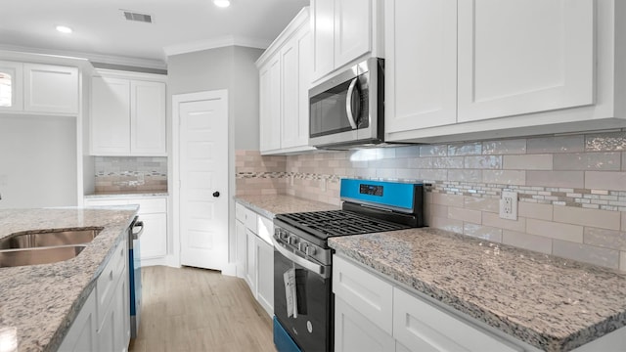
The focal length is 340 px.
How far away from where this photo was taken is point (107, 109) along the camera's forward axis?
403 cm

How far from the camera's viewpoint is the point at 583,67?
846mm

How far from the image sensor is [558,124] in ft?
3.11

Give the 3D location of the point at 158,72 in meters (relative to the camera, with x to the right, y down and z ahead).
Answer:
(-2.04, -1.37, 4.50)

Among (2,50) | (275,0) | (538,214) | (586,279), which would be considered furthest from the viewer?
(2,50)

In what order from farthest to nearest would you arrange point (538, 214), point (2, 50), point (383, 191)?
point (2, 50), point (383, 191), point (538, 214)

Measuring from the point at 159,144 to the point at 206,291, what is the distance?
203 centimetres

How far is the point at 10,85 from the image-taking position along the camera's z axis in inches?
137

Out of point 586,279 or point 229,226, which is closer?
point 586,279

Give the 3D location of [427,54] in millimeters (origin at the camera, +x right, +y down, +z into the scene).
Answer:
(450, -477, 1330)

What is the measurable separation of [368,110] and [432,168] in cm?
46

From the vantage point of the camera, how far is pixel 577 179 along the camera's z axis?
3.72ft

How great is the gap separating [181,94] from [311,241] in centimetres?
293

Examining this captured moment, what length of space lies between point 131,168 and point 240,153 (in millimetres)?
1755

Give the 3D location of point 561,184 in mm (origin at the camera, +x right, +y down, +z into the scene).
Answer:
(865, 29, 1180)

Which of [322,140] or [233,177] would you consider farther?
[233,177]

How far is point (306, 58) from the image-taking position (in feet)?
8.24

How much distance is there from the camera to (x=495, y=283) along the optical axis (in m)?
0.93

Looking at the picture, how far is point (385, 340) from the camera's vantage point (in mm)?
1156

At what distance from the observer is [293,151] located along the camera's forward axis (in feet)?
9.28

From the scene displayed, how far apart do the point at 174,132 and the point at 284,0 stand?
6.29 feet

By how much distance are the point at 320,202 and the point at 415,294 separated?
1.93m

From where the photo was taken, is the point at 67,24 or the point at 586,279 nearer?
the point at 586,279
